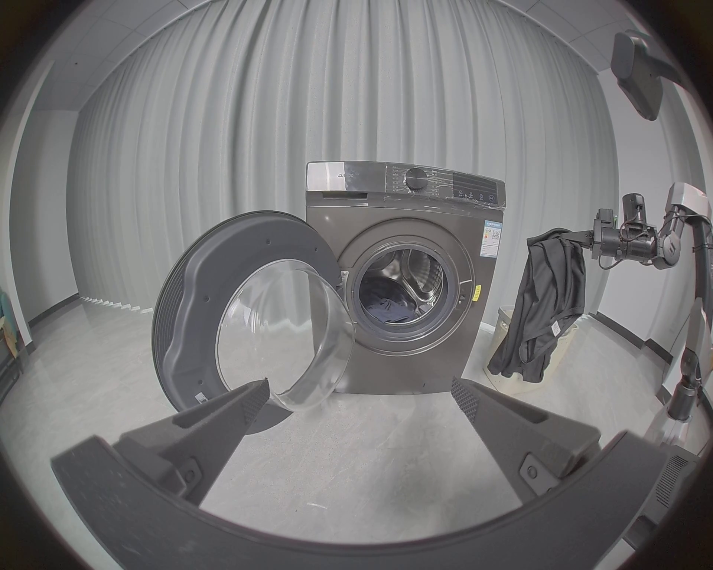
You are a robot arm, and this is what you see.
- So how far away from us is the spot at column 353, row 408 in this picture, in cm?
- 67.8 cm.
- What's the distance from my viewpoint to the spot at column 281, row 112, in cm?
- 78.4 cm.
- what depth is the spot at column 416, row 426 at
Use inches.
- 23.3 in.
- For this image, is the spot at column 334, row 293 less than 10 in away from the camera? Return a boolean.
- False
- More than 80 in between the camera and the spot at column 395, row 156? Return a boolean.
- False
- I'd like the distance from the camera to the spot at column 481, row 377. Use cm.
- 80.0 cm.
